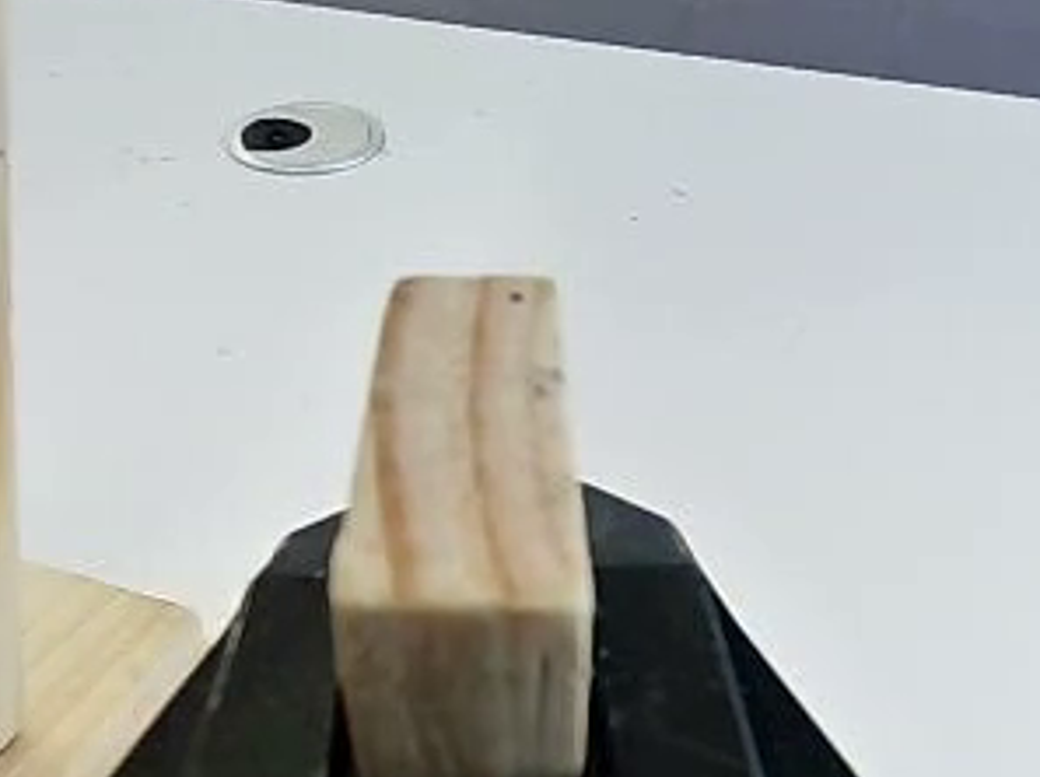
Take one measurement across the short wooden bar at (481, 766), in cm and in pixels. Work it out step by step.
Actual size ≈ 1.3 cm
Endpoints: (355, 766), (583, 766)
Size in the image = 583 - 355 = 228 px
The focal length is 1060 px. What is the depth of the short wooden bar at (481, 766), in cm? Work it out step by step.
Depth = focal length × actual size / size in the image = 1060 × 1.3 / 228 = 6.0 cm
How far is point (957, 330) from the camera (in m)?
0.273
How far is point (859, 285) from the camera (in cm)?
28.7
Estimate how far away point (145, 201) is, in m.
0.324
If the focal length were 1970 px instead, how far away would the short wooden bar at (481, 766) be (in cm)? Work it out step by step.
Depth = focal length × actual size / size in the image = 1970 × 1.3 / 228 = 11.2 cm
